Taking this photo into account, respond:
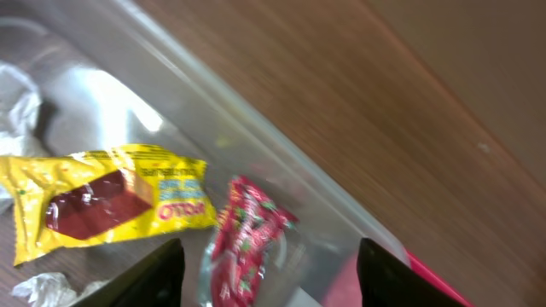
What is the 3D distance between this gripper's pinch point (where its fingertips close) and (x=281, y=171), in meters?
0.07

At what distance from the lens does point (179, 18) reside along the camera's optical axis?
9.14 inches

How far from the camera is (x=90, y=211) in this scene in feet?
0.47

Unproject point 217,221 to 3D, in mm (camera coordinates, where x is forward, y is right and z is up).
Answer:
(201, -40, -49)

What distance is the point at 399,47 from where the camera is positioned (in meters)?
0.30

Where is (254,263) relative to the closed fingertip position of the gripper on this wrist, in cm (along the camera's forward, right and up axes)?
(11.0, -1.3, -4.8)

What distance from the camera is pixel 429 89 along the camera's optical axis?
0.30 metres

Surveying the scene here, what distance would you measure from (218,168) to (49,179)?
0.11 meters

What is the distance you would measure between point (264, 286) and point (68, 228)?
0.14 m

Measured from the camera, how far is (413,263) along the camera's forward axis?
0.794 feet

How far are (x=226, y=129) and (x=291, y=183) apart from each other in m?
0.05

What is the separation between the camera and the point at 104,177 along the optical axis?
149 mm

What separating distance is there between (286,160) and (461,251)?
0.25 meters

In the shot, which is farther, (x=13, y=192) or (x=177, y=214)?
(x=177, y=214)

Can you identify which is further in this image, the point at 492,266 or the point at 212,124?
the point at 492,266

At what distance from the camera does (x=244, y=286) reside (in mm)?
198

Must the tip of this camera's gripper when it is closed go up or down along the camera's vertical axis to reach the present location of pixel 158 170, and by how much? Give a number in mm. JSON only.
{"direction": "up", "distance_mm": 24}

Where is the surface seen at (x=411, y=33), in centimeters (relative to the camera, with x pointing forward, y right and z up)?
(30.3, 15.3, 13.4)

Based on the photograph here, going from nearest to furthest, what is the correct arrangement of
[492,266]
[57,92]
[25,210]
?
1. [25,210]
2. [57,92]
3. [492,266]

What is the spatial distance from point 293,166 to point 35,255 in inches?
5.20

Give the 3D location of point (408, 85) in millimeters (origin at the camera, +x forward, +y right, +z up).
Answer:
(296, 145, 74)

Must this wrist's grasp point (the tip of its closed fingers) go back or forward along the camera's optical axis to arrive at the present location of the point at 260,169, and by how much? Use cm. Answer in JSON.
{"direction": "forward", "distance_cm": 7.9}

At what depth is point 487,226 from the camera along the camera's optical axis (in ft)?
0.98

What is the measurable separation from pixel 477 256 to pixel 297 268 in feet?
0.67

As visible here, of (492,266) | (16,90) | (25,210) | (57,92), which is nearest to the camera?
(25,210)

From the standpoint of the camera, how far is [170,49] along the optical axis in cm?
13.0
